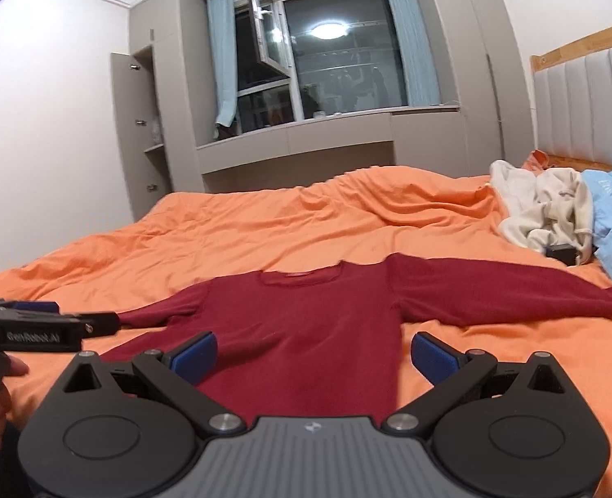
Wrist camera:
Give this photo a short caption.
Dark red top laid out on a bed
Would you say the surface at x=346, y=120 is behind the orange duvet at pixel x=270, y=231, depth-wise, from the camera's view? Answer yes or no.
Yes
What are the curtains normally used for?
Covering the window
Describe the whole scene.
A dark red long-sleeved top is spread out on a bed with orange bedding, with black gripper jaws in the foreground. Behind the bed are a window with light blue curtains and pale built-in cabinets, one with its door open. A cream cloth and some light blue fabric lie near a padded headboard on the right.
